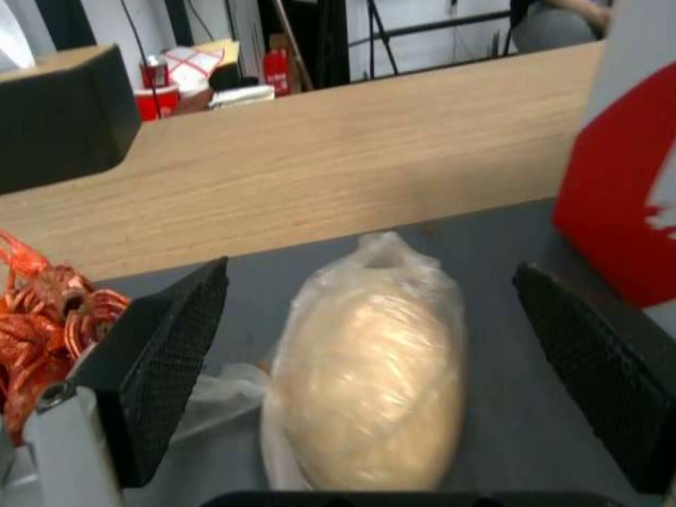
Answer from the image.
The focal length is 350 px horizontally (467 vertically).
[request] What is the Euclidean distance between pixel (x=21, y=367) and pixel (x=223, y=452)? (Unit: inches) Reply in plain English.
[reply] The actual distance between pixel (x=21, y=367) and pixel (x=223, y=452) is close to 4.2 in.
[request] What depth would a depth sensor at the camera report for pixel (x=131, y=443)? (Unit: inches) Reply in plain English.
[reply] Looking through the camera, pixel (x=131, y=443) is about 2.7 in away.
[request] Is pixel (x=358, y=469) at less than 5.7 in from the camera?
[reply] yes
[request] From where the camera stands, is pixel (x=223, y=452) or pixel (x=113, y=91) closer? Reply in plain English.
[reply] When pixel (x=223, y=452) and pixel (x=113, y=91) are compared by distance to the camera, the closer is pixel (x=223, y=452).
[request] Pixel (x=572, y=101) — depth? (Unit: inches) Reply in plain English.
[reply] Pixel (x=572, y=101) appears at a camera distance of 13.4 in.
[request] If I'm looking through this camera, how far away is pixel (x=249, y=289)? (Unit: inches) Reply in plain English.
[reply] The distance from the camera to pixel (x=249, y=289) is 8.8 in.
